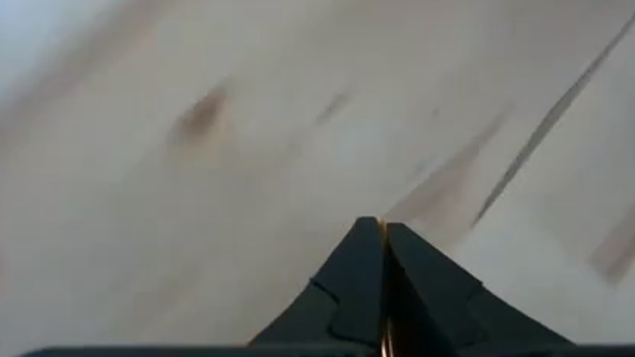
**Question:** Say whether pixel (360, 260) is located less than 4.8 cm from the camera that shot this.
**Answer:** No

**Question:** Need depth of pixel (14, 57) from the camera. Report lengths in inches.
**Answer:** It's 6.1 in away.

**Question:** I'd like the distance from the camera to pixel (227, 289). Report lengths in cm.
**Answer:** It's 14.2 cm away.

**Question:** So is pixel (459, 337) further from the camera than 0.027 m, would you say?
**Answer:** Yes

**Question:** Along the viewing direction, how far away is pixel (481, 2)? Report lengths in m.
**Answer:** Its depth is about 0.165 m.

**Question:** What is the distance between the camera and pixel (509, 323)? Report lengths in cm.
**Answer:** About 6.4 cm from the camera.

